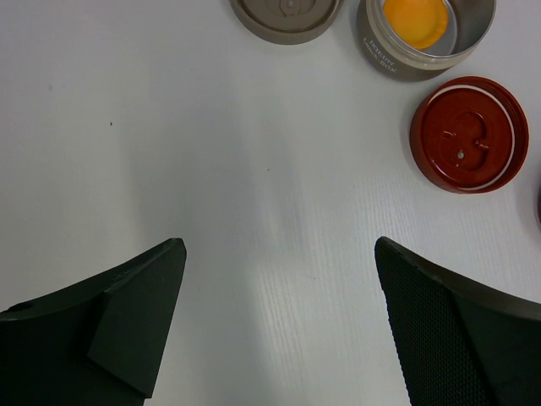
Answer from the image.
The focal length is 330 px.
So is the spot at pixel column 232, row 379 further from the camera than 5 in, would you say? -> Yes.
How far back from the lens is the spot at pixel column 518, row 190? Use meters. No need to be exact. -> 0.34 m.
